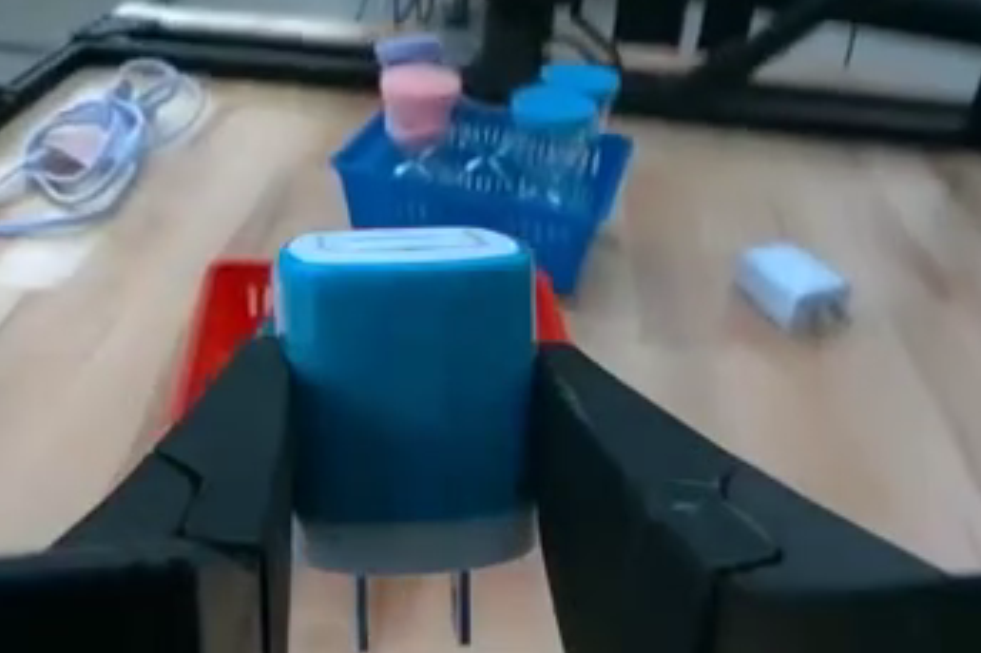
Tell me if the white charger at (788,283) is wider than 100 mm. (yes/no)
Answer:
No
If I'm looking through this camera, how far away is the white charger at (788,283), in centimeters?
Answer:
48.2 cm
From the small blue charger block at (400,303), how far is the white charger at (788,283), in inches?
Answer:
17.7 in
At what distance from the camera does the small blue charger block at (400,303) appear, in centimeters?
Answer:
9.2 cm
